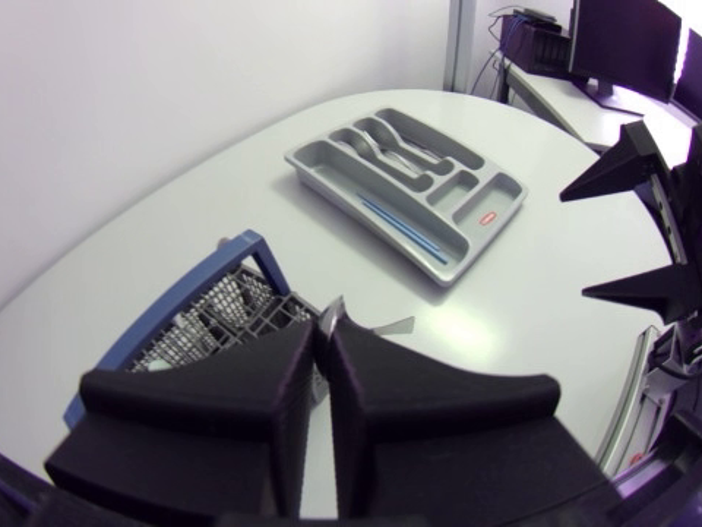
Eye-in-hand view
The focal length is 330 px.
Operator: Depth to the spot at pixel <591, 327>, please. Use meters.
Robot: approx. 0.398 m
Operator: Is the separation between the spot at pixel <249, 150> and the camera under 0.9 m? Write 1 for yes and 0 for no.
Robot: 1
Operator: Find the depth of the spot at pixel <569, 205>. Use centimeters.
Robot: approx. 55.3 cm
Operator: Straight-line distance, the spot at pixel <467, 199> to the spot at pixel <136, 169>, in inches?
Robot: approx. 24.6 in
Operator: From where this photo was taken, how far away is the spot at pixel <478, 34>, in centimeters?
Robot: approx. 111.0 cm
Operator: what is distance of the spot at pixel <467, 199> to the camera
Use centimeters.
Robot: approx. 50.2 cm
